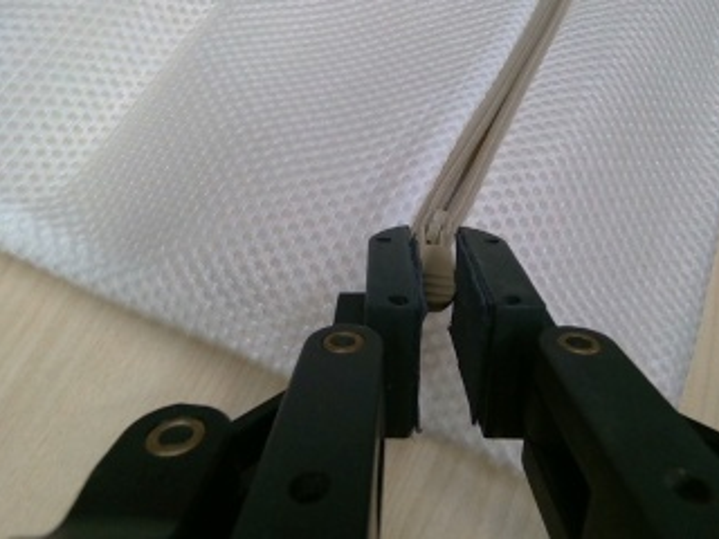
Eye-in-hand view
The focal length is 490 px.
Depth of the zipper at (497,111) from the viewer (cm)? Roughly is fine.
About 17 centimetres from the camera.
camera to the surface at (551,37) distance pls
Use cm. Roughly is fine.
I'd say 19 centimetres.
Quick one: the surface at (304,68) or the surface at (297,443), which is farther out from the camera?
Probably the surface at (304,68).
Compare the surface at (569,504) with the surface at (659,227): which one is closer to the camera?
the surface at (569,504)
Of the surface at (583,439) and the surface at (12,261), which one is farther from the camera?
The surface at (12,261) sits farther back.
